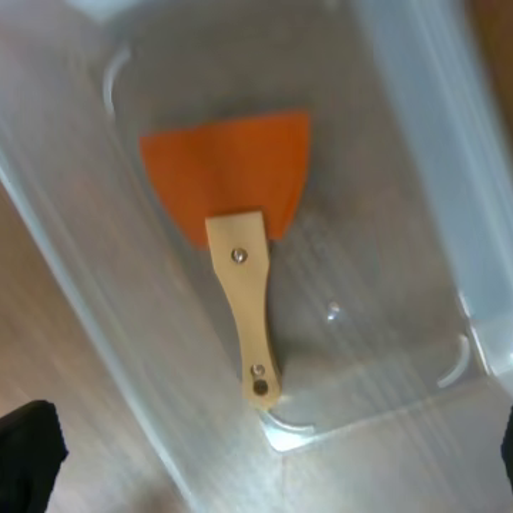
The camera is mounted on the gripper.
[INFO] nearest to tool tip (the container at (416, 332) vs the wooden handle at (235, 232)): The wooden handle
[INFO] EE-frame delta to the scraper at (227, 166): Left: 0.030 m; up: 0.008 m; forward: 0.190 m
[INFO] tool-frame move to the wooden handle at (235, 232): Left: 0.026 m; down: 0.029 m; forward: 0.178 m
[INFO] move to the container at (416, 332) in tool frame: Right: 0.090 m; down: 0.101 m; forward: 0.184 m
